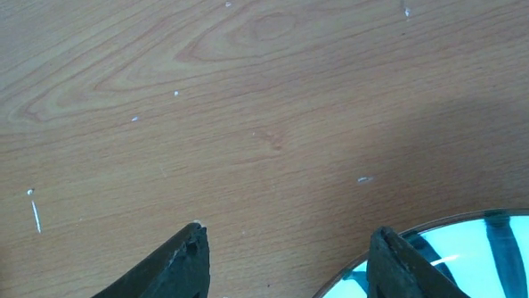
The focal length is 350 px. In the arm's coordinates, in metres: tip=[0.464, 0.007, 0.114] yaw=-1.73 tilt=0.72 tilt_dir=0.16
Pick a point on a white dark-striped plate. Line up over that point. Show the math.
White dark-striped plate: at (505, 257)
Going straight down, the gripper lands at: (340, 213)
Error right in the picture ≈ 0.068 m
Error up in the picture ≈ -0.012 m
Picture right, in the arm's axes = (cos(yaw), sin(yaw)) = (cos(-1.73), sin(-1.73)) = (-0.159, -0.987)
Picture up, in the arm's axes = (-sin(yaw), cos(yaw)) = (0.987, -0.159)
Move = error right × picture right + error up × picture up = 0.068 × (-0.159, -0.987) + (-0.012) × (0.987, -0.159) = (-0.023, -0.065) m
Goal = tip + move = (0.464, 0.007) + (-0.023, -0.065) = (0.441, -0.058) m
Length of the move = √((-0.023)² + (-0.065)²) = 0.069 m
Lined up before moving (within 0.02 m)? 0.069 ≥ 0.02, so no
